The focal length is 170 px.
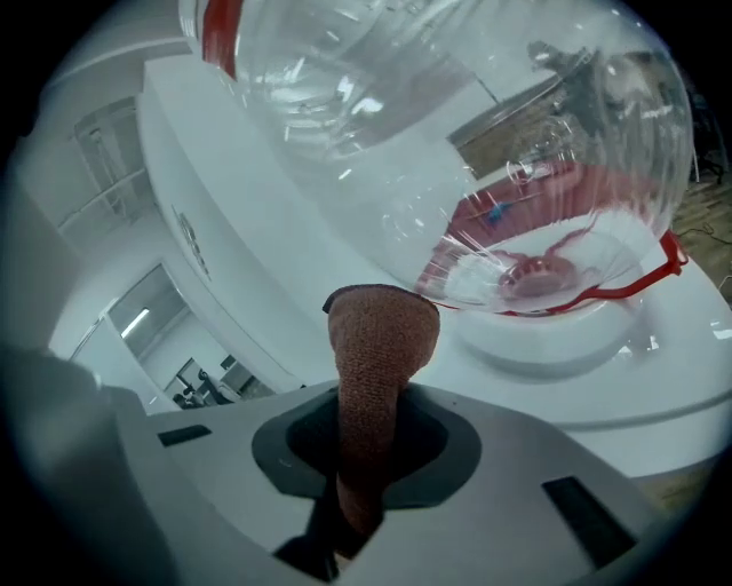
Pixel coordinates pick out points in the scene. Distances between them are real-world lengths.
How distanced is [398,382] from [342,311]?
0.152 feet

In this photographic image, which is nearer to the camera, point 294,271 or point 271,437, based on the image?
point 271,437

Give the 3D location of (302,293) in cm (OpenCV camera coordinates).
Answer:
(-11.3, -0.2, 27.7)

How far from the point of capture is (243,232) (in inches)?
9.20

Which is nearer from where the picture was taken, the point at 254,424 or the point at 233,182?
the point at 254,424

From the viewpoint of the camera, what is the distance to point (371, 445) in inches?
2.65

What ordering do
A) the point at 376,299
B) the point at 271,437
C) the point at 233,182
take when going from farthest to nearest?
the point at 233,182, the point at 376,299, the point at 271,437

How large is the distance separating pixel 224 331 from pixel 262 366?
22.29 inches

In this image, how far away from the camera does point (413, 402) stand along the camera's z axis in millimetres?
72

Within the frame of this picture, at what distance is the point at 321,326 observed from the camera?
28.6 cm

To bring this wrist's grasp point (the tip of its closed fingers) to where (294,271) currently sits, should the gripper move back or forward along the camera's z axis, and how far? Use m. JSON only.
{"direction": "forward", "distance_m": 0.171}

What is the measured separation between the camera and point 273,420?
2.04 inches

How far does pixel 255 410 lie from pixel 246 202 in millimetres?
329

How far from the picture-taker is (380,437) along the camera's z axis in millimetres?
68

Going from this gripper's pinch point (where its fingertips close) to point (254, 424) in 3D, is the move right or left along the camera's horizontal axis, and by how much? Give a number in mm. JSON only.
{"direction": "left", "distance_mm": 35}

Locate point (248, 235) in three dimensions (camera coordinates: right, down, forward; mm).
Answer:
(-198, -97, 239)

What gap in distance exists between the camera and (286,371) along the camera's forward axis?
5.831 feet

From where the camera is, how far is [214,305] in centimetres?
144.1

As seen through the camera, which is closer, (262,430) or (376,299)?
(262,430)

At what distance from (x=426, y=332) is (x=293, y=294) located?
0.236m

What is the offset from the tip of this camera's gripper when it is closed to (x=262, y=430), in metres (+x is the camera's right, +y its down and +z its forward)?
(-0.030, -0.006, -0.062)

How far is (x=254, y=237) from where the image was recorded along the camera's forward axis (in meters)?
0.245

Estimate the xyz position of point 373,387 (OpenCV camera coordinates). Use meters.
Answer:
(0.001, 0.042, 0.073)

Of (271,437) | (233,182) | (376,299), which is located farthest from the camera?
(233,182)

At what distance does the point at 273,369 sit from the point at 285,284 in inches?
76.51

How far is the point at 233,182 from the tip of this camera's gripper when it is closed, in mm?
372
